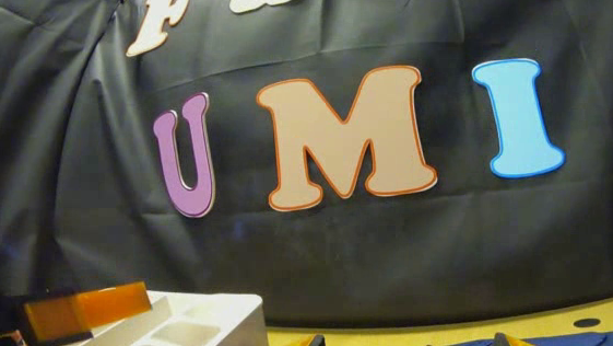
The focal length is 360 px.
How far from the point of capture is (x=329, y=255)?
796 millimetres

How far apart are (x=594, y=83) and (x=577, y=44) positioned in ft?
0.410

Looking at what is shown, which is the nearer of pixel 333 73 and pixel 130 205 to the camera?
pixel 333 73

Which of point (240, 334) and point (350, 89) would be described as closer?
point (240, 334)

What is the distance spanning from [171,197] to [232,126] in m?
0.287

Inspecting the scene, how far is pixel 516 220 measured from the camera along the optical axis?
0.653 m

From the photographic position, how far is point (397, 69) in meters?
0.746

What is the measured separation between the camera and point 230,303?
16.49 inches

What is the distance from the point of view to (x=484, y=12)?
678 mm

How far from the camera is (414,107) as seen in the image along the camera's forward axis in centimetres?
73.5

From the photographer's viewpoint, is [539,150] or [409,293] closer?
[539,150]

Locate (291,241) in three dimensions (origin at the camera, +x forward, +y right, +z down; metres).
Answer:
(0.824, -0.041, 0.183)

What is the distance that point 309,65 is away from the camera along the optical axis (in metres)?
0.812

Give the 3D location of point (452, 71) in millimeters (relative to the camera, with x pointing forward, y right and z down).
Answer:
(705, 316, -267)

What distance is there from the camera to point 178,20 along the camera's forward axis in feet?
3.208

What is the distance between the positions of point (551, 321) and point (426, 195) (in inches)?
17.48

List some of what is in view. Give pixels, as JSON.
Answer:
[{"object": "bookshelf", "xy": [184, 341]}]

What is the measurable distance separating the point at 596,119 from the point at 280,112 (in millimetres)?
751
